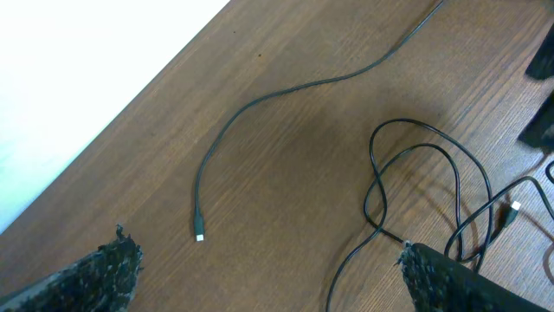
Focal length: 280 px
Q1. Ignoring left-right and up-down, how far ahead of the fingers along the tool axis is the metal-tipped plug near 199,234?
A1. That'd be 19.5 cm.

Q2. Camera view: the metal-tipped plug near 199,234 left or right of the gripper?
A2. My answer: left.

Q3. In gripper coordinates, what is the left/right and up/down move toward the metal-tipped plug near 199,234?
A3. It's 9.5 cm to the left and 16.4 cm down.

